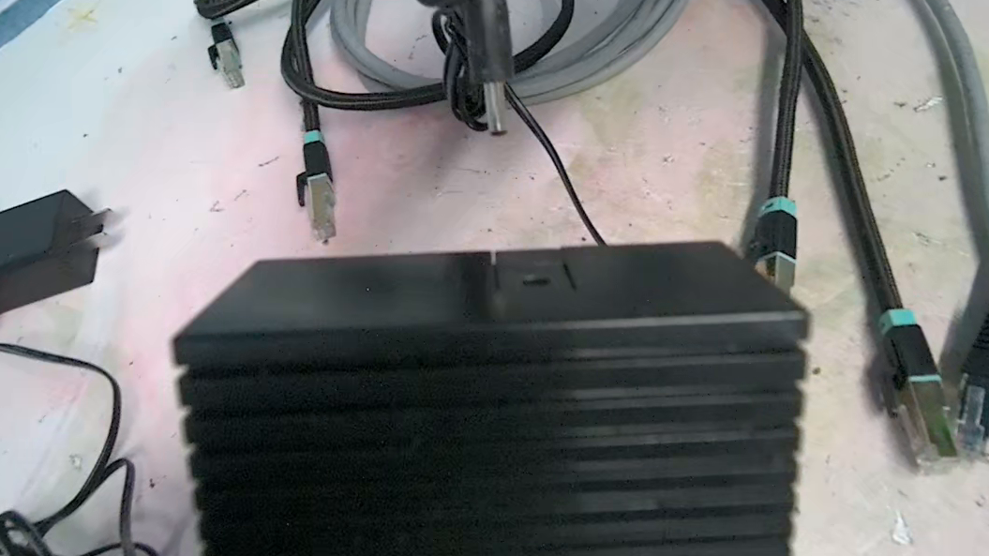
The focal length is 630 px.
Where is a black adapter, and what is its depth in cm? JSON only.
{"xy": [26, 251], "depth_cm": 26.5}
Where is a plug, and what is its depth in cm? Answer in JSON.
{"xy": [920, 400], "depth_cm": 17.9}
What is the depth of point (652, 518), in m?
0.066
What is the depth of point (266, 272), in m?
0.079
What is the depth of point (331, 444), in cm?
6.4
